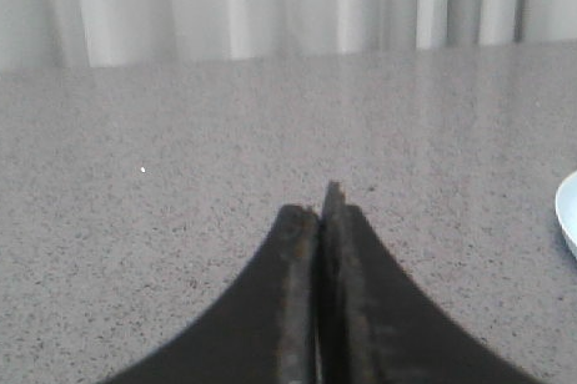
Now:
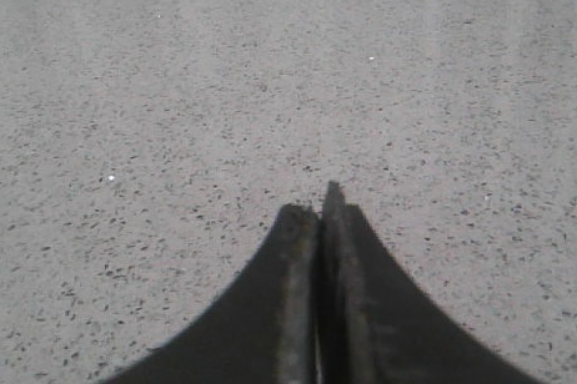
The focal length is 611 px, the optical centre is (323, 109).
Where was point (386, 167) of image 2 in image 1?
hidden
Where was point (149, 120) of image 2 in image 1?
[91, 332]
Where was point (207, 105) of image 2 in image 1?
[145, 309]
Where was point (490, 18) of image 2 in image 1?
[391, 179]
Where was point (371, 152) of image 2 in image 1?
hidden
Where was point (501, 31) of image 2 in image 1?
[400, 196]
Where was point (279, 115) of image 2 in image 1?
hidden
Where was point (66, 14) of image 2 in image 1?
[4, 199]
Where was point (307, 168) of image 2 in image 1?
hidden
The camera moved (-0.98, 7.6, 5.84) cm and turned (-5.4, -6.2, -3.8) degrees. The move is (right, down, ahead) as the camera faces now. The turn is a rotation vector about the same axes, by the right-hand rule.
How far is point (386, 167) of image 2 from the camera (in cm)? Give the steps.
Match in image 1: hidden, so can't triangulate
Estimated depth: about 25.7 cm
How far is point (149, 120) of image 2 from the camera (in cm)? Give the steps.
Match in image 1: (91, 332)
Lens distortion: small
Corrected for the turn = (91, 332) rotated by (5.4, 6.2, 3.8) degrees = (158, 250)
Shift in y = 250 - 120 = 130 px
Pixels from centre = 250 - 109 = 141 px
Depth = (focal length * move down - pixels from centre * move ahead) / shift = (611 * 7.6 - 141 * 5.84) / 130 = (4643.6 - 823.44) / 130 = 3820.16 / 130 = 29.4 cm
